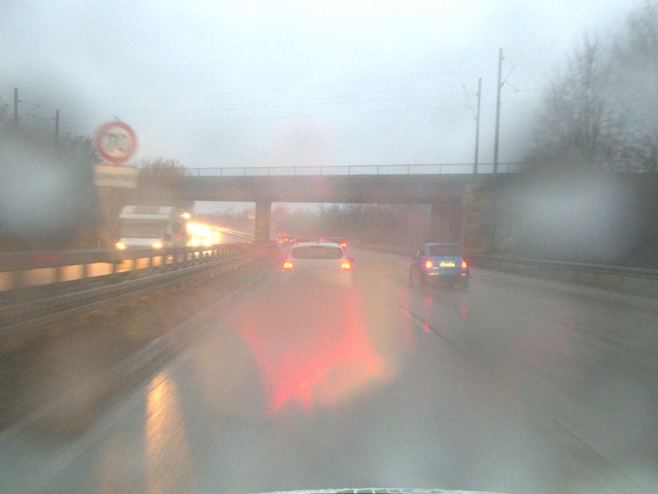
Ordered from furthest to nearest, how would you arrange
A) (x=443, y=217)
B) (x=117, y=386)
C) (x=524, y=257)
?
1. (x=524, y=257)
2. (x=443, y=217)
3. (x=117, y=386)

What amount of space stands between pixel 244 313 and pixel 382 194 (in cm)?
3965

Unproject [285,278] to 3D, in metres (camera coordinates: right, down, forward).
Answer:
(-0.94, 0.66, 14.56)

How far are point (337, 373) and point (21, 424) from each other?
372 inches

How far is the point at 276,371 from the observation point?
14342 mm

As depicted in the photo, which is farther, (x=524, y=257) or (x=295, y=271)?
(x=524, y=257)

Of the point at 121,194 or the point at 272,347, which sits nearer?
the point at 121,194

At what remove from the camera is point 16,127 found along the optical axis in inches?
458

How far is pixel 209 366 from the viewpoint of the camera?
1228 centimetres

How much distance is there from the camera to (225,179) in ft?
41.3

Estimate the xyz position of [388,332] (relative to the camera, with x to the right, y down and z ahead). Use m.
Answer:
(1.28, 1.75, 14.37)

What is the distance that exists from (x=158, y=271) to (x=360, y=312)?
4.45m

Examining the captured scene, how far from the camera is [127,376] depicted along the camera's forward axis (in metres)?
7.60

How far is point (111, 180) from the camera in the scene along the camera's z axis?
12.1m

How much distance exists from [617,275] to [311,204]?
1809 centimetres

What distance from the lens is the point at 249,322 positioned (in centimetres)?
1244

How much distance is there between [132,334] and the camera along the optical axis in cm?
989

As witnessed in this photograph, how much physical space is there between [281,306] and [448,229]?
28.0 feet

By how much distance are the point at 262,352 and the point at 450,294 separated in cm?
861

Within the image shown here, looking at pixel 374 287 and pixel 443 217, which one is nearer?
pixel 374 287

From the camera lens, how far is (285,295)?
14531 millimetres

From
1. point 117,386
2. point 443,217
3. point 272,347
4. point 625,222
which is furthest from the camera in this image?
point 625,222

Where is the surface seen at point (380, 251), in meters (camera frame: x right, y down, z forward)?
(1.12, 0.09, 14.57)
